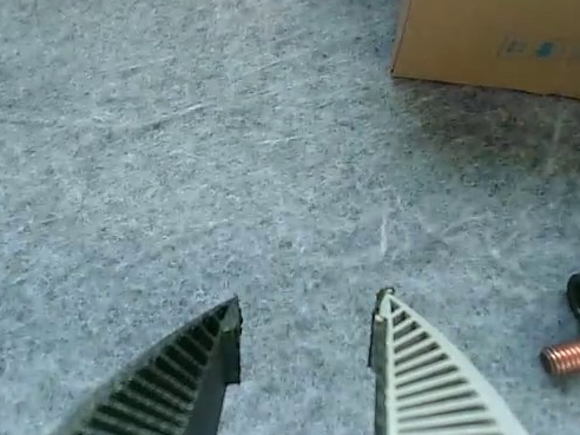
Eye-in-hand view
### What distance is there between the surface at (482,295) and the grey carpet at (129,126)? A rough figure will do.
14 centimeters.

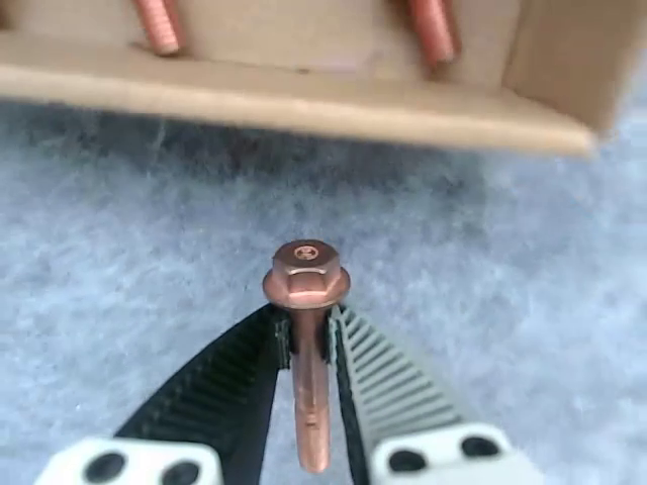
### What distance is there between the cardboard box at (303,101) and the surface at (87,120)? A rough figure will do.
9 centimeters.

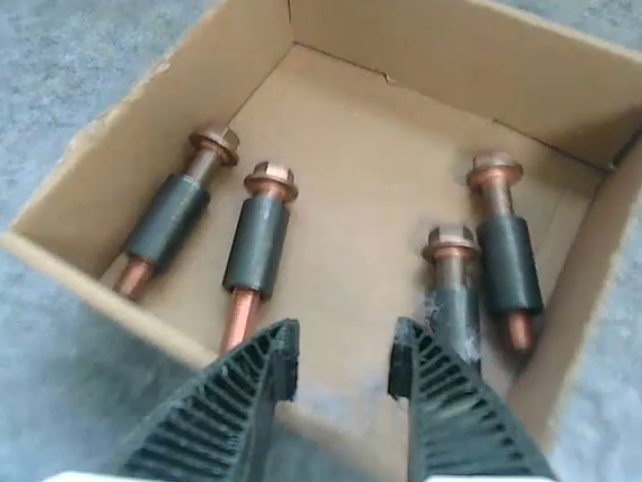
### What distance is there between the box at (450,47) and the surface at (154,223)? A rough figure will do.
13 centimeters.

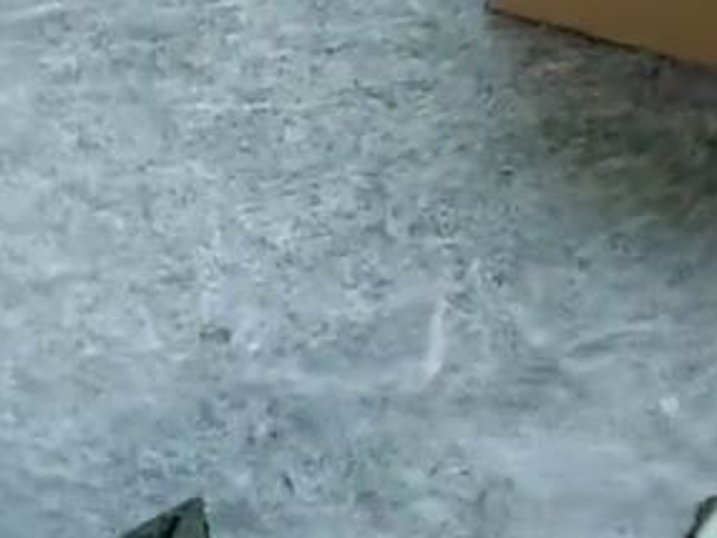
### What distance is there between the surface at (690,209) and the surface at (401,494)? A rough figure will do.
7 centimeters.

